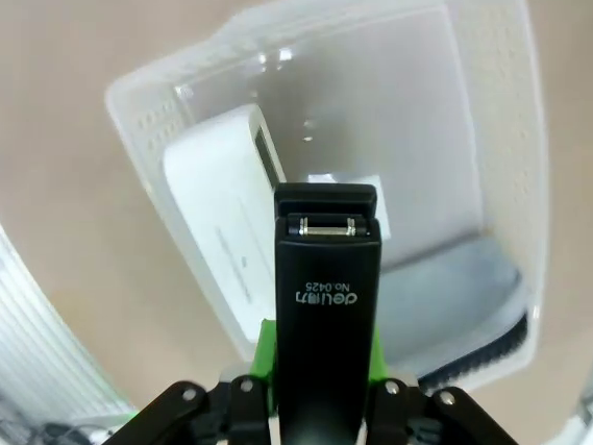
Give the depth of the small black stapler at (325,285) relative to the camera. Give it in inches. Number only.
3.7

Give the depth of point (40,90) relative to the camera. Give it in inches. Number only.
8.9

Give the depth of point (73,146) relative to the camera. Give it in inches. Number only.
9.7

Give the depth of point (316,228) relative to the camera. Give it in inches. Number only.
3.9

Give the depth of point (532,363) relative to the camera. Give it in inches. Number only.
13.4

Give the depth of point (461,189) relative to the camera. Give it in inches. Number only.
10.2

